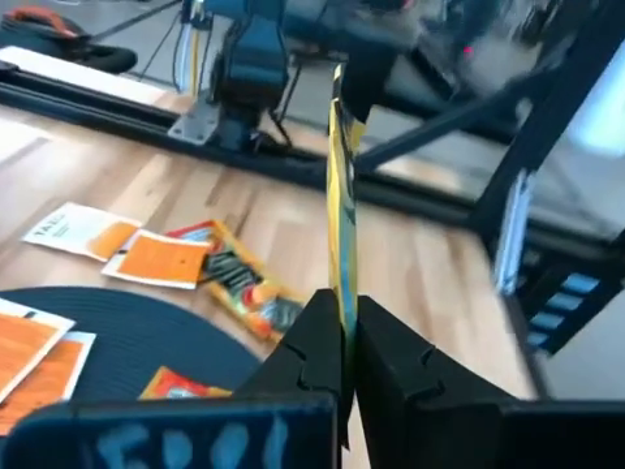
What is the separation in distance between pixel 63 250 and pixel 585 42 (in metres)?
0.547

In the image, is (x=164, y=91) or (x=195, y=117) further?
(x=164, y=91)

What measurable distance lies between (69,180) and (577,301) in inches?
27.36

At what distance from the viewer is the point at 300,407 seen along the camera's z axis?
0.036 m

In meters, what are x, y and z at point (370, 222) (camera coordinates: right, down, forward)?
(0.074, -0.016, 0.547)

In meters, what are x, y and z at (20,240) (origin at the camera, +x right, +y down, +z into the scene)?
(-0.264, 0.005, 0.376)

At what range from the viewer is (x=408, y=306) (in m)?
0.441

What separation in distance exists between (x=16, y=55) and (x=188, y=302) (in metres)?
0.554

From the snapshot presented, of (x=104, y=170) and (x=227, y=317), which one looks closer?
(x=227, y=317)

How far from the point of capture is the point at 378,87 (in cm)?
84.9

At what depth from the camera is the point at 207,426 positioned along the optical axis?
36mm

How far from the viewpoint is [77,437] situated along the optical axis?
0.036 meters

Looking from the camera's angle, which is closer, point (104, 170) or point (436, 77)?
point (104, 170)

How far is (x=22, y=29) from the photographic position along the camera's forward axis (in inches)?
52.10

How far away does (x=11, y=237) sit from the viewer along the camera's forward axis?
0.376 metres

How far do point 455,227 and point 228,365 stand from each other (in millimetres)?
385

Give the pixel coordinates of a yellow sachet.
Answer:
(340, 209)

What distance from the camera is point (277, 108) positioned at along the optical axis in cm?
58.4
